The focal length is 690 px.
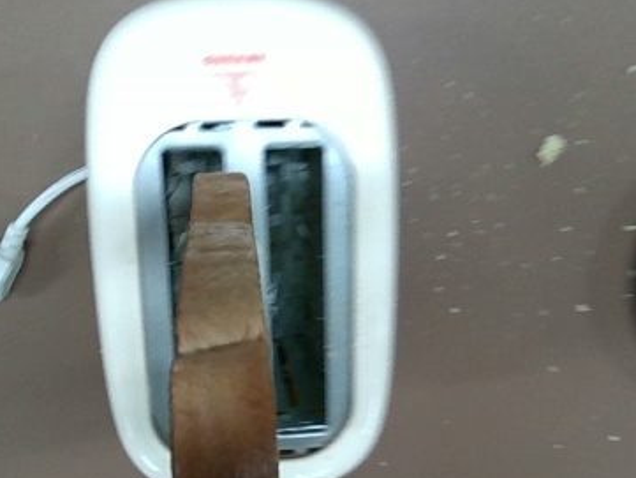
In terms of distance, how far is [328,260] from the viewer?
29.0 centimetres

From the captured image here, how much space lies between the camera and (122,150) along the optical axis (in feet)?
0.864

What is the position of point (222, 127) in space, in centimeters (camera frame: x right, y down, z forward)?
(-3.8, -4.4, 27.3)

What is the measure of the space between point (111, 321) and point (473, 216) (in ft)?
0.883

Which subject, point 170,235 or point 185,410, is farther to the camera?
point 170,235

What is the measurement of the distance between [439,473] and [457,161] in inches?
9.00

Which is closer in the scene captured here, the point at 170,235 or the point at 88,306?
the point at 170,235

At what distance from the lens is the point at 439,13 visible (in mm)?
431

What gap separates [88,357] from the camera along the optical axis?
443mm

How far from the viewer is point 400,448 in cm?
49.4

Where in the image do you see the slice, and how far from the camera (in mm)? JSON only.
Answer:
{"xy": [224, 390], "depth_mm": 124}

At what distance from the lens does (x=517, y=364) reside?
49.2cm

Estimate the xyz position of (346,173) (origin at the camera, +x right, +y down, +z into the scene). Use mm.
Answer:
(11, -26, 280)

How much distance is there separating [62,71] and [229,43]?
187 millimetres

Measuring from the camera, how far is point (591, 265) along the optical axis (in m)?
0.484

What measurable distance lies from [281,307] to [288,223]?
38mm

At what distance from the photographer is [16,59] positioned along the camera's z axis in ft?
1.305

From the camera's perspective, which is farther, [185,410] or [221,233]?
[221,233]
